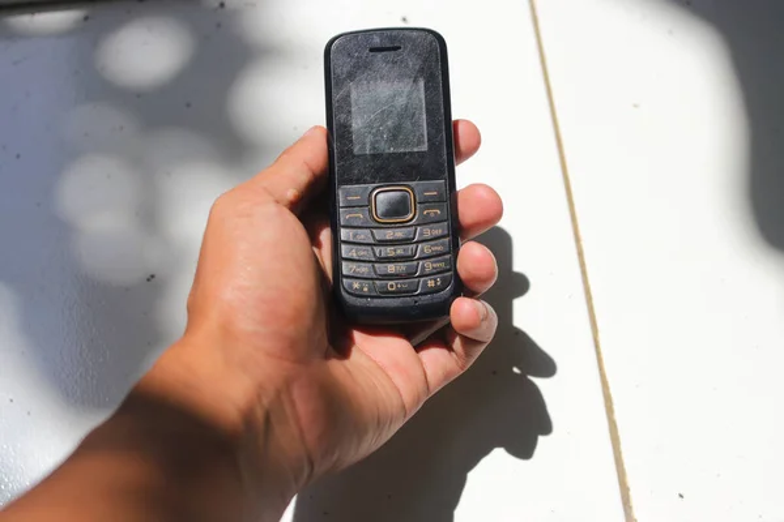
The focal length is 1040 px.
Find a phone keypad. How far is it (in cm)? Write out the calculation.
Position in the image: (395, 240)
Edges: (357, 185), (431, 292)
Apparent size = sqrt((431 - 357)^2 + (292 - 185)^2) = 130 px
True size: about 4.8 cm
Distance from the camera = focal length * true size / apparent size = 1040 * 4.8 / 130 = 38.4 cm
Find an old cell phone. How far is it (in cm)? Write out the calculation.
Position in the image: (392, 176)
Edges: (384, 30), (397, 322)
Apparent size = sqrt((397 - 384)^2 + (322 - 30)^2) = 292 px
True size: about 10.8 cm
Distance from the camera = focal length * true size / apparent size = 1040 * 10.8 / 292 = 38.5 cm
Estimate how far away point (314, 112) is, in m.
0.444
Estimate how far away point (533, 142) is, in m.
0.429
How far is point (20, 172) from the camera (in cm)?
44.0
